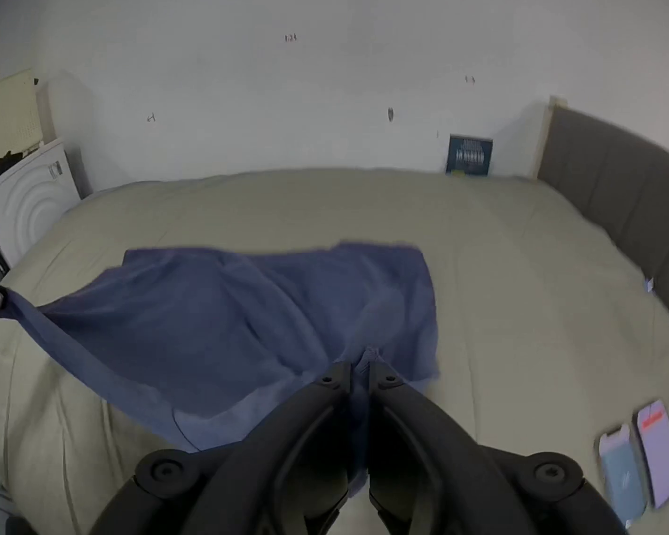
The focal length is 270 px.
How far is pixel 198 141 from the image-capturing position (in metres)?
0.916

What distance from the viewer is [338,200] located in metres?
0.647

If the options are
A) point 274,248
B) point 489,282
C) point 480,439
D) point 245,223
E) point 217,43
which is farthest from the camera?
point 217,43

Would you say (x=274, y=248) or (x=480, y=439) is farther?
(x=274, y=248)

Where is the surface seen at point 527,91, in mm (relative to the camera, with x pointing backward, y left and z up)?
(-643, -681, 636)

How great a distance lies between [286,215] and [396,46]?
2.199ft

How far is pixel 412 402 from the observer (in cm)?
7.6

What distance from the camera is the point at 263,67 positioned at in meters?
0.733

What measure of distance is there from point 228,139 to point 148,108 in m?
0.437

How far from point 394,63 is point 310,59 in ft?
0.913

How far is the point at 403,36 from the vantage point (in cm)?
62.4

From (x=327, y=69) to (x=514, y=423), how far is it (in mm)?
1006

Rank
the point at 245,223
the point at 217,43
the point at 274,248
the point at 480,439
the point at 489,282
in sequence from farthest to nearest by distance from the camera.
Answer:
1. the point at 217,43
2. the point at 245,223
3. the point at 274,248
4. the point at 489,282
5. the point at 480,439

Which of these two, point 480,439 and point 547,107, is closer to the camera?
point 480,439

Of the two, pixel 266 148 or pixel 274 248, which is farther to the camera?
pixel 266 148

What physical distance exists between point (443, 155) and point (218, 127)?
864mm

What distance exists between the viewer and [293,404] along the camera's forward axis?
0.080 metres

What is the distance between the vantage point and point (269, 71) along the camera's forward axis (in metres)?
0.743

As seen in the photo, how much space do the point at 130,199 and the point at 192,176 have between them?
305mm

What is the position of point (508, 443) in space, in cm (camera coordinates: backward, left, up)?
(-20.2, -17.8, -19.3)

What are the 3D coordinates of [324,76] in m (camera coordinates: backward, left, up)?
(-0.745, 0.050, 0.636)

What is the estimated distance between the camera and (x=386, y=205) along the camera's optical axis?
24.19 inches

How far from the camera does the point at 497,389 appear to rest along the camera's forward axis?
0.829 ft
